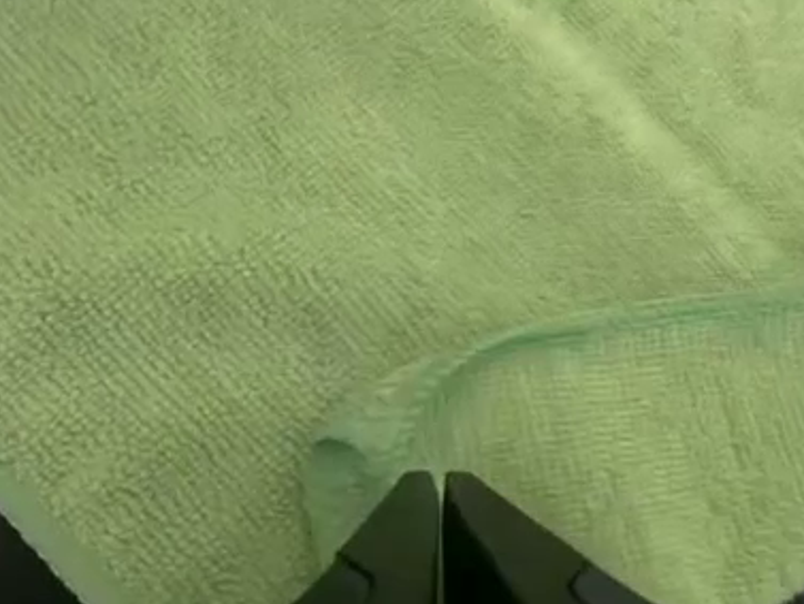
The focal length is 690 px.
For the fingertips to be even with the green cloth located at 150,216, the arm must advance 2.8 cm.
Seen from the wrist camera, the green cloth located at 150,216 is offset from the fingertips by 5.1 cm left.
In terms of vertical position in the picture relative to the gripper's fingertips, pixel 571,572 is further down.
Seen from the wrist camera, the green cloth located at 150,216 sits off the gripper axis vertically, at 3.9 cm up.
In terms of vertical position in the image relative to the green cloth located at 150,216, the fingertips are further down.
